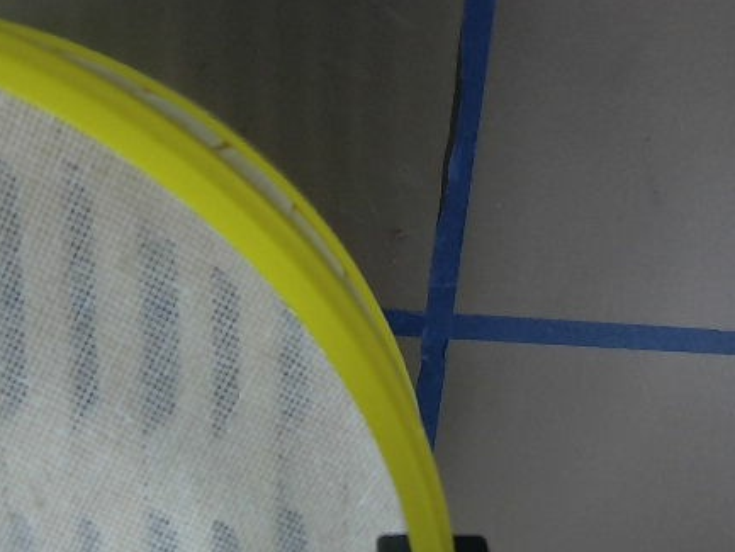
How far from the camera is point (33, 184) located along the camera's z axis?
5.44 inches

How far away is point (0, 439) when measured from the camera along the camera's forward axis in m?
0.16

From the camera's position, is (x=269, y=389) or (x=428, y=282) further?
(x=428, y=282)

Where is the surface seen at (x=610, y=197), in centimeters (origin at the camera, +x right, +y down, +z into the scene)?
(8.5, -2.7, 27.5)

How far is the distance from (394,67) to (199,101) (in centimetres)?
6.4

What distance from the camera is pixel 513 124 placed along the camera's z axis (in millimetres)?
265

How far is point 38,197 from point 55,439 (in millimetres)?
49

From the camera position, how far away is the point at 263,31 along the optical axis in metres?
0.25

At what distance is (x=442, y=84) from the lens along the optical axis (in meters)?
0.26

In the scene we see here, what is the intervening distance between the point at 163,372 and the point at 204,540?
38 mm

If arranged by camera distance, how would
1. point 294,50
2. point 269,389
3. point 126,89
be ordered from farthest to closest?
point 294,50 > point 269,389 > point 126,89

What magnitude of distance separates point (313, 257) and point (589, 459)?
22.2 centimetres

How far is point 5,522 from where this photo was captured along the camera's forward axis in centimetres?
16.0

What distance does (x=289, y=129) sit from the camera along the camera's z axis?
259 millimetres

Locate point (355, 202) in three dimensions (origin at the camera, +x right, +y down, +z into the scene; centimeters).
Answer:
(-0.4, -2.5, 26.8)

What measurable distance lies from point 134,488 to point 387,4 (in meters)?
0.17

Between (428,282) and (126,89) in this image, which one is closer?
(126,89)

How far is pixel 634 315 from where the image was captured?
0.949ft

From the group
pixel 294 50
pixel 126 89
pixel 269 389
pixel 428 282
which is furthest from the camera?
pixel 428 282

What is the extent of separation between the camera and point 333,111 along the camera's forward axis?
0.26m

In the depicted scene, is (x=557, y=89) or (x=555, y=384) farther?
(x=555, y=384)

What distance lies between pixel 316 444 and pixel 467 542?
0.115ft

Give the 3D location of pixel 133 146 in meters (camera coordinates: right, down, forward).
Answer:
(-0.033, -0.018, 0.113)
